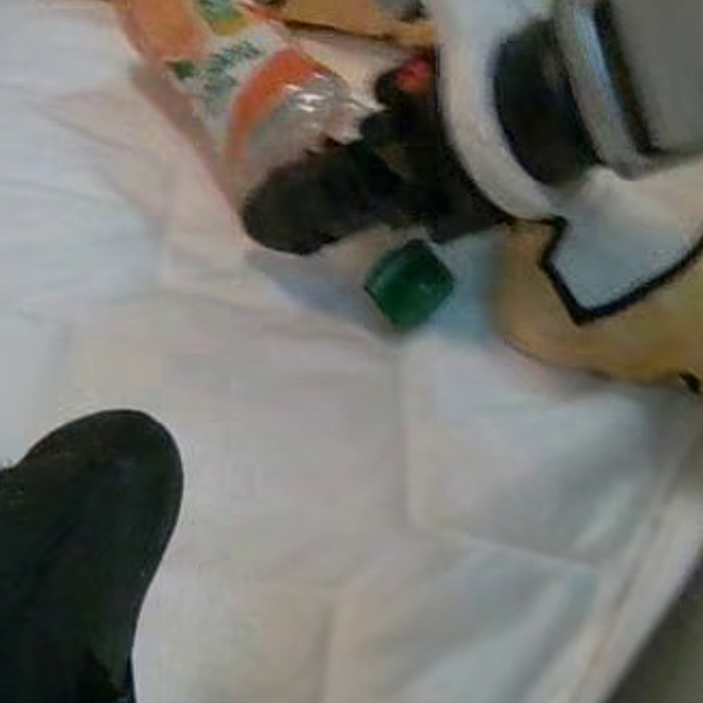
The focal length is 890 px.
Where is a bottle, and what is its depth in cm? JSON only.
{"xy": [266, 106], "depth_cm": 30.9}
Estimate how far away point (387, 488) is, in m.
0.285
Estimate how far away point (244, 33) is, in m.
0.322
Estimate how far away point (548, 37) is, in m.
0.226
